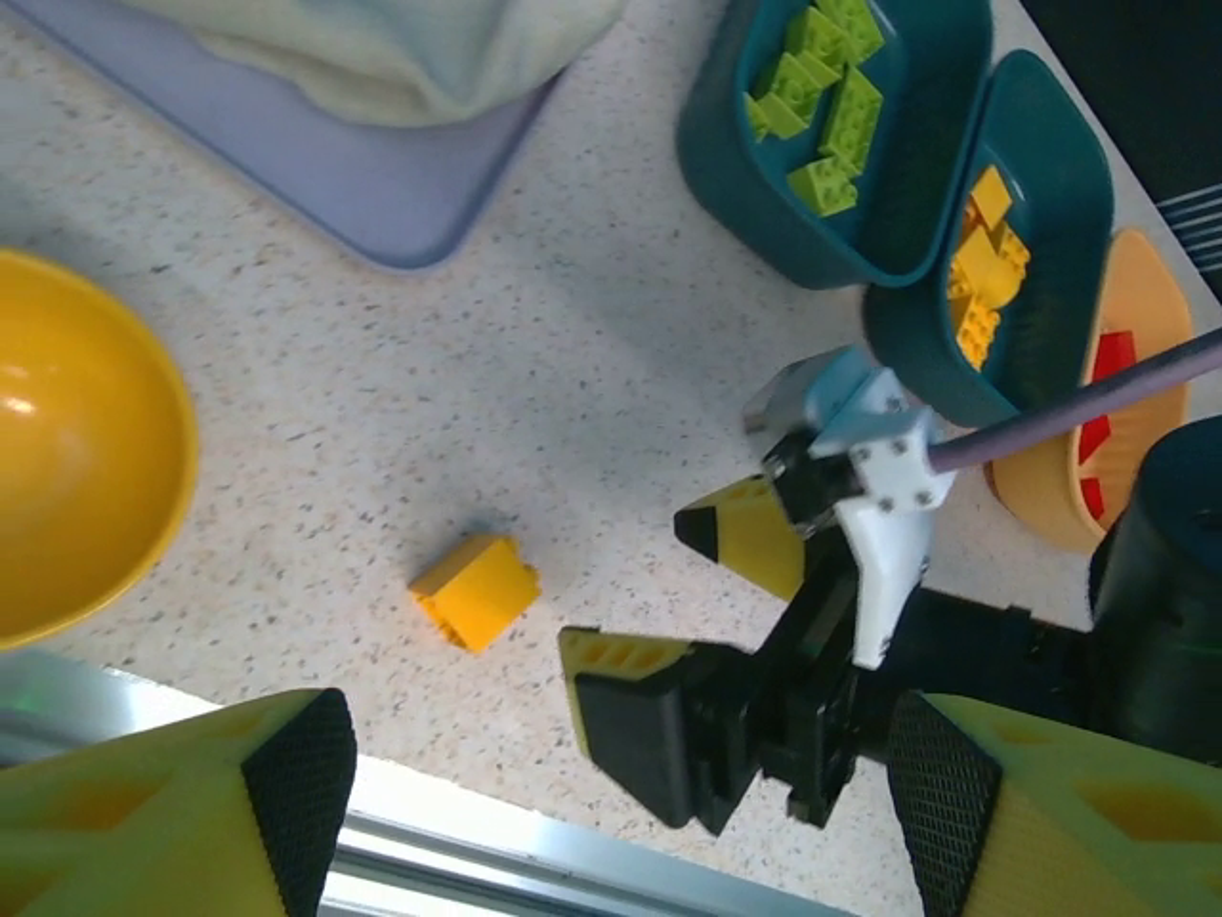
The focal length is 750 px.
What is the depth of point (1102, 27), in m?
0.609
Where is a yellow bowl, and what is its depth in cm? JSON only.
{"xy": [77, 461], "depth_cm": 24.6}
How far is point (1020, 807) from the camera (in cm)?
6.5
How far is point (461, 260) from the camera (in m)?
0.337
